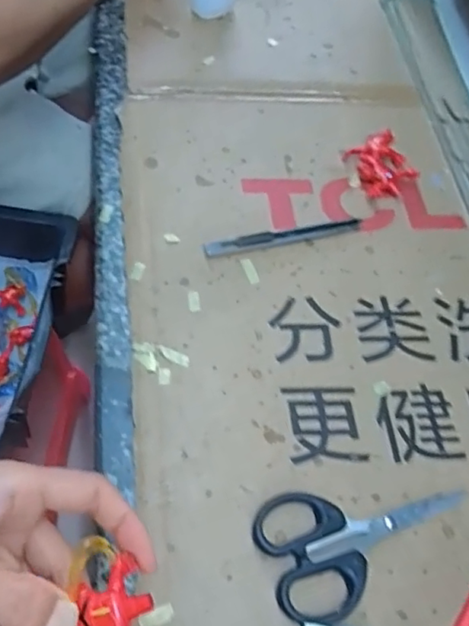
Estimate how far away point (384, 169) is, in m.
0.456
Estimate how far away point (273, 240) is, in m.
0.424
